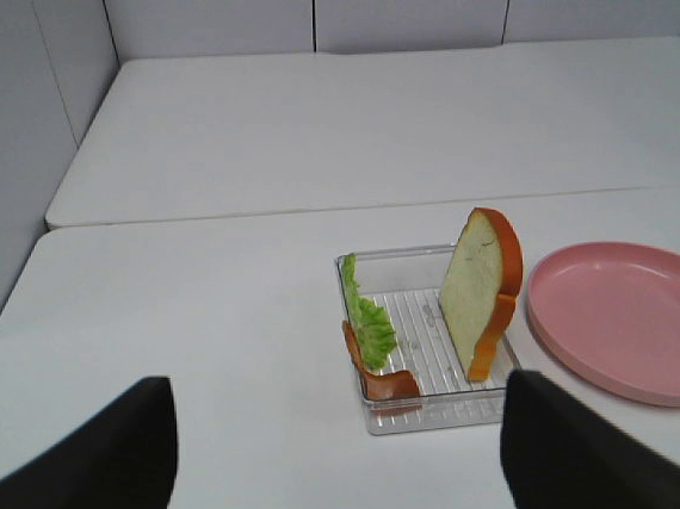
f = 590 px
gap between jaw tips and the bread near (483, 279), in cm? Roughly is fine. 40cm in a straight line.
